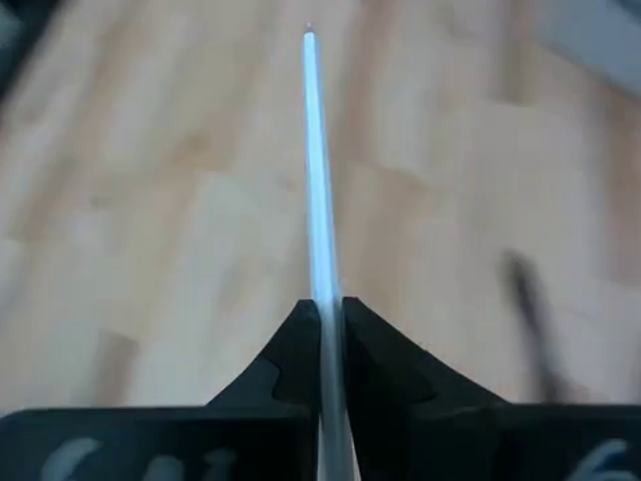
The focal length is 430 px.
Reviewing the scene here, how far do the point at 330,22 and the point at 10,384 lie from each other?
1.403 feet

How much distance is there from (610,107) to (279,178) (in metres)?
0.284

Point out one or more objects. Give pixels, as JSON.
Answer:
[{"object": "pale pencil", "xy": [315, 187]}]

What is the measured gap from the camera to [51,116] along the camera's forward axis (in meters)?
0.402

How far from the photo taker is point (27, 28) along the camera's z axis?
436 mm

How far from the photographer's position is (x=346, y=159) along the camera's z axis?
1.211 ft

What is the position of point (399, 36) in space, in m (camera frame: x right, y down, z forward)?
(0.076, -0.196, 0.424)

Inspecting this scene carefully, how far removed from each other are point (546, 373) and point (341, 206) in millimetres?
185

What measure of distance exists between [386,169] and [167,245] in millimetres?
190

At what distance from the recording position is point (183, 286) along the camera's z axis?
1.076ft

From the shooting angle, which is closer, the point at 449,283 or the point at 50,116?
the point at 449,283

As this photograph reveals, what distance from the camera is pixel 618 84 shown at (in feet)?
1.277

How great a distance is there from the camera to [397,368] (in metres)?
0.070

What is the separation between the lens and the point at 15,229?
354mm

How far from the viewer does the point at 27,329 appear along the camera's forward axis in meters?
0.318

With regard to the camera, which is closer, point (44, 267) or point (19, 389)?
point (19, 389)

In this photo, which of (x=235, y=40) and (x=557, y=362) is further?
(x=235, y=40)

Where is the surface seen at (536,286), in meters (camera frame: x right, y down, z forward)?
(0.153, 0.033, 0.320)
